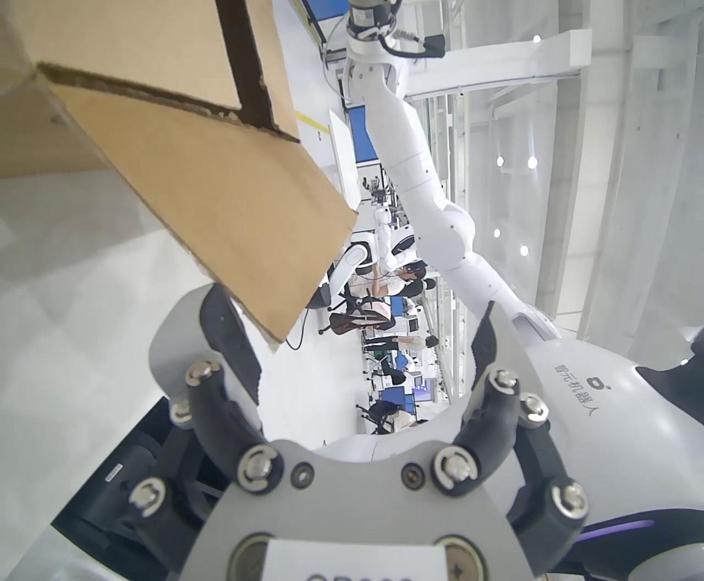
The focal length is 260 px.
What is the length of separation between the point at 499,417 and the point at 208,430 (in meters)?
0.076

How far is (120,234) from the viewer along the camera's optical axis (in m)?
0.249

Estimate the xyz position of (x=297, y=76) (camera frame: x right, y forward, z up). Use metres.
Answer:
(-0.762, 3.103, 2.617)

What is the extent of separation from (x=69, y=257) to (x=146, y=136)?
183 mm

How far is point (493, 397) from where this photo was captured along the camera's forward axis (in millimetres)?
78

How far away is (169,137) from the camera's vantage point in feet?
0.395

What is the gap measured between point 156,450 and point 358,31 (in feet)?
3.185

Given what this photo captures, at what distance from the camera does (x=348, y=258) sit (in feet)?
6.797

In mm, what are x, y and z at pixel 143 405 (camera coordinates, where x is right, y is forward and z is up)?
(-220, 255, -117)

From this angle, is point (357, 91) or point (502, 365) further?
point (357, 91)

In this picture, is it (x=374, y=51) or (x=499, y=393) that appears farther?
(x=374, y=51)

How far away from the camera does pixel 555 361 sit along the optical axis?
0.355 meters

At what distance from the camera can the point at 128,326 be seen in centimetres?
25.0

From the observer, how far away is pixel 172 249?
31.0 cm

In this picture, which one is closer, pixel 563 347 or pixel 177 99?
pixel 177 99

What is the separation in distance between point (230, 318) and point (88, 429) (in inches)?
9.00

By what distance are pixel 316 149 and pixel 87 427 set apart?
392.3cm

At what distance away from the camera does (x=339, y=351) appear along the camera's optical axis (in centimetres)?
361.1

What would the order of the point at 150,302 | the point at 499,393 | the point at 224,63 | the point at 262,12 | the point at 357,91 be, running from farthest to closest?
1. the point at 357,91
2. the point at 150,302
3. the point at 262,12
4. the point at 224,63
5. the point at 499,393

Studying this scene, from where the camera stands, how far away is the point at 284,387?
6.876 feet

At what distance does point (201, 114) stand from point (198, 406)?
0.164 m

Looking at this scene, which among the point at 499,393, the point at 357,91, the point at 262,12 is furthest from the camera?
the point at 357,91

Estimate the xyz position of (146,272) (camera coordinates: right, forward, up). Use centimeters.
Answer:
(-23.0, 27.4, 1.9)
